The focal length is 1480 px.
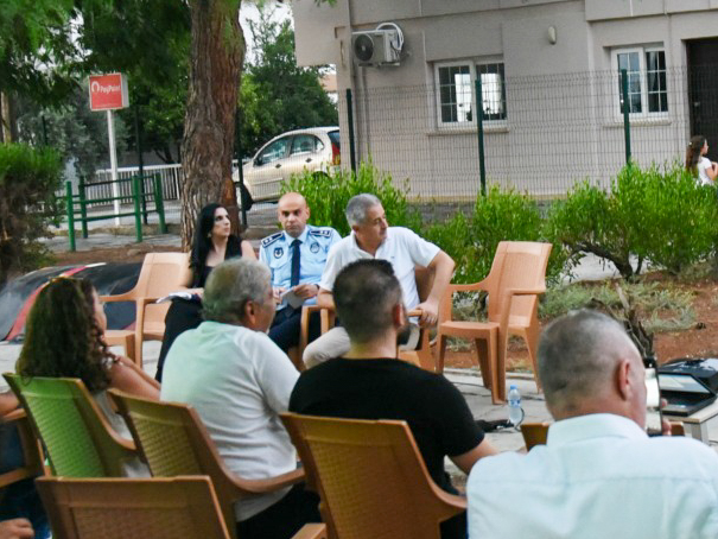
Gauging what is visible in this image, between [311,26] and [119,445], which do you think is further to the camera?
[311,26]

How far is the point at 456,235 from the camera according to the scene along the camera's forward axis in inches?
487

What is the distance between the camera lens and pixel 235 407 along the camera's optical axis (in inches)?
184

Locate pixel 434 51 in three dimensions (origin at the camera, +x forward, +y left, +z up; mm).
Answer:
(24205, -1253, 3594)

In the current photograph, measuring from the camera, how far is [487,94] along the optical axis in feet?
79.5

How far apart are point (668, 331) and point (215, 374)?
6.79 m

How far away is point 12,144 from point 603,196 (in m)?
6.52

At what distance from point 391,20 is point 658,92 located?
196 inches

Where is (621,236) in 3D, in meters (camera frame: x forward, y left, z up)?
(12.94, -2.30, 0.29)

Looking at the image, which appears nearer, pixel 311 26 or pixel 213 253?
pixel 213 253

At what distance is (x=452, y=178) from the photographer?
2323 cm

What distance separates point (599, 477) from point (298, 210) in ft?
18.7

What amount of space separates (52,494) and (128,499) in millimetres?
219

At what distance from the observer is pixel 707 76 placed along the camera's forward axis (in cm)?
2128

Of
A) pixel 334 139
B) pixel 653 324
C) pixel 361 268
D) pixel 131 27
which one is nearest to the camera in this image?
pixel 361 268

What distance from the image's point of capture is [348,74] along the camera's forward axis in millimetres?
24126

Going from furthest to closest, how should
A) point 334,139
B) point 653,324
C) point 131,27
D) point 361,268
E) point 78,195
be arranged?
1. point 334,139
2. point 78,195
3. point 131,27
4. point 653,324
5. point 361,268

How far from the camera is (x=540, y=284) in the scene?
862 cm

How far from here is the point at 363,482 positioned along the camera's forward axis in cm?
400

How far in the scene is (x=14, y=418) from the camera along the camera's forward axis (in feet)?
17.4

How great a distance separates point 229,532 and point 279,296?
4.34 metres

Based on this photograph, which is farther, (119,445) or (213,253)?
(213,253)

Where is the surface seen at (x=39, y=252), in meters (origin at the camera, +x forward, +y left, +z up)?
(16.00, 3.46, 0.19)
